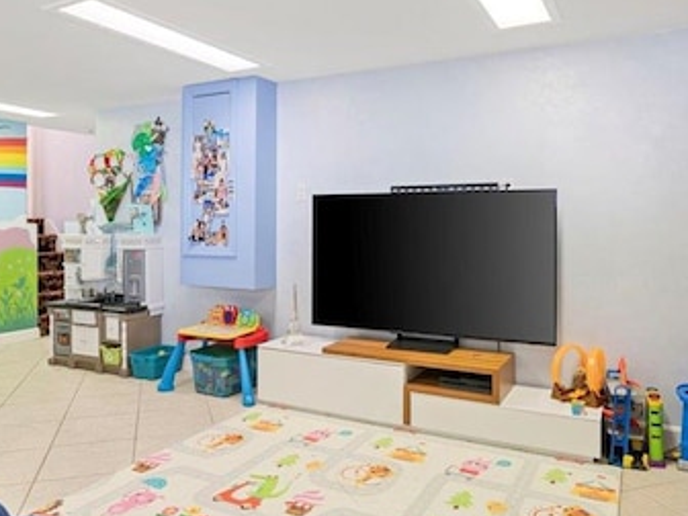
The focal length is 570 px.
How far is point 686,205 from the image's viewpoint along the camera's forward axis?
11.0 feet

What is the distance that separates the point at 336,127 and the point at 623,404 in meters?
2.65

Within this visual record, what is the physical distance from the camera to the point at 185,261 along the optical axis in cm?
484

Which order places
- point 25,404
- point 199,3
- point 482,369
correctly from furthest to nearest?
1. point 25,404
2. point 482,369
3. point 199,3

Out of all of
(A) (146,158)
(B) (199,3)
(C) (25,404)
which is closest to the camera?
(B) (199,3)

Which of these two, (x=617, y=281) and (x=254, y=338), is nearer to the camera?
(x=617, y=281)

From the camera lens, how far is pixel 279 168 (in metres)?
4.64

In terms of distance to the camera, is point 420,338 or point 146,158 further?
point 146,158

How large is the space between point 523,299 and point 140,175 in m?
3.67

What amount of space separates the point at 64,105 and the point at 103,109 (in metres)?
0.35

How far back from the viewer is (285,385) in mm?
4148

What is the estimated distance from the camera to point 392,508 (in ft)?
9.08

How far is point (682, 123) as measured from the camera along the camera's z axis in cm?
334

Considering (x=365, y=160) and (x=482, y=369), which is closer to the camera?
(x=482, y=369)

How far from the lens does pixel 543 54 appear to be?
143 inches

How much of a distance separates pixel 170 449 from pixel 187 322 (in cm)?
195

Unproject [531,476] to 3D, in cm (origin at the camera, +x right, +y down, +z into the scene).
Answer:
(98, 113, 313)

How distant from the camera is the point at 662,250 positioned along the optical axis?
3.43 m

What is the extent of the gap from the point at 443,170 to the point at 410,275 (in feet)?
2.52

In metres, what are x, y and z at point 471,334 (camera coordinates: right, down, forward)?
(0.81, 0.48, 3.72)

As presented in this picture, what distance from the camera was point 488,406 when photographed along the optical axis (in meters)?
3.49

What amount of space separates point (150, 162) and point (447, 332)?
10.4 feet

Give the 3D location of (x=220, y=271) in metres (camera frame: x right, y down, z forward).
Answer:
(-1.02, 0.10, 4.68)
